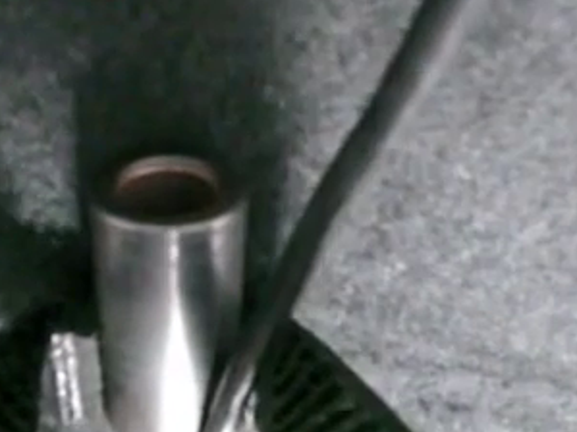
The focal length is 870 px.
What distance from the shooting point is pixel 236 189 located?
116mm

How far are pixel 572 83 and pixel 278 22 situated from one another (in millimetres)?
42

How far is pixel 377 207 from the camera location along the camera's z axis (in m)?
0.136

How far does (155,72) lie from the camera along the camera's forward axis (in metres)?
0.122

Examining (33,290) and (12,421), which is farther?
(33,290)

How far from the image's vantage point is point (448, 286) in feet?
0.471

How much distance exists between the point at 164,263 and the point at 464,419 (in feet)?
0.244

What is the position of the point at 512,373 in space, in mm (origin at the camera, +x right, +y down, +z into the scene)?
(37, 26, 155)

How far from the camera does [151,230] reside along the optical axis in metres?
0.107

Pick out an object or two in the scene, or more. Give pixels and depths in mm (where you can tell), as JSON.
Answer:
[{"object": "black cable", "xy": [435, 22]}, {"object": "sleeve", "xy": [168, 311], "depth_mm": 114}]

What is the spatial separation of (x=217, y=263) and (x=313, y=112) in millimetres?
29

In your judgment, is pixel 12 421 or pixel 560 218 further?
pixel 560 218

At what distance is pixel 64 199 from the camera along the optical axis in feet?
0.429

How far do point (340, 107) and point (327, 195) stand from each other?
14 millimetres

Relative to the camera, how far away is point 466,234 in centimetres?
13.9

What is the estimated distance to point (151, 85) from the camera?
123mm

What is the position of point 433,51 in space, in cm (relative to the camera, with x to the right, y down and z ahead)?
(2.0, -2.3, 12.3)
